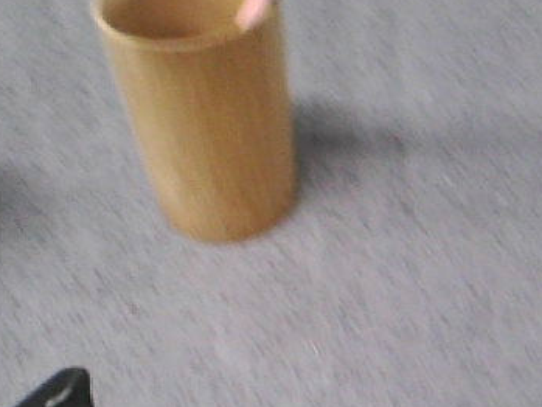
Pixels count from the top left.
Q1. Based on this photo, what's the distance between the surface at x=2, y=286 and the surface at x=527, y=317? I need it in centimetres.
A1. Roughly 27 centimetres

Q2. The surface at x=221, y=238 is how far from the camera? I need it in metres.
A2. Roughly 0.41 metres

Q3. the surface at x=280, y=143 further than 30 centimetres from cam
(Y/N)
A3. Y

